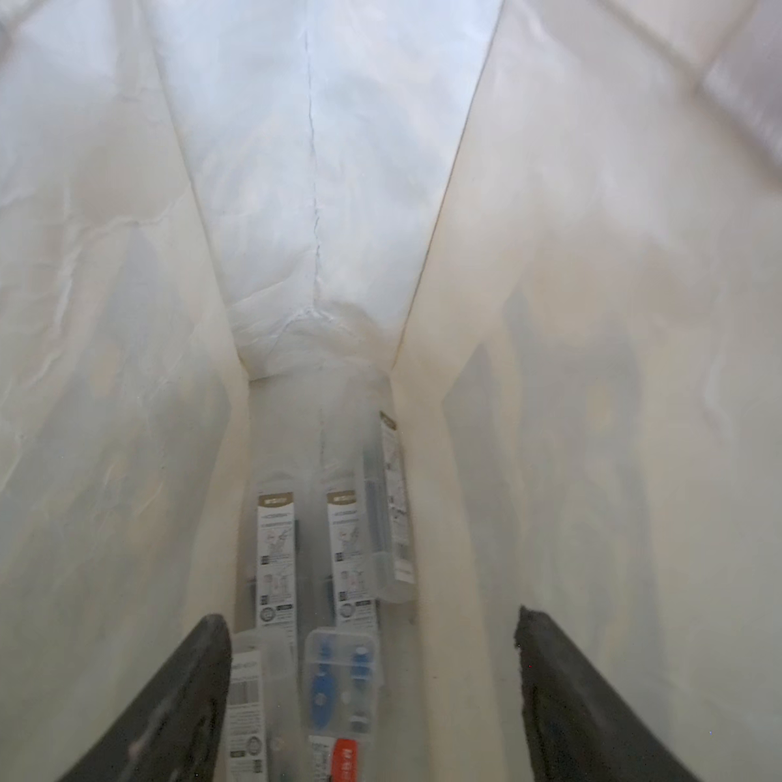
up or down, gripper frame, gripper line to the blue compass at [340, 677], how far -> In the wrist camera image, the vertical offset of the blue compass at [340, 677] from the gripper's pointing line is 16.1 centimeters down.
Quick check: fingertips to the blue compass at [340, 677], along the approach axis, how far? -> Measured along the approach axis, the fingertips are short of the blue compass at [340, 677] by 9.1 centimeters.
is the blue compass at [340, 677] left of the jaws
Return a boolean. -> true
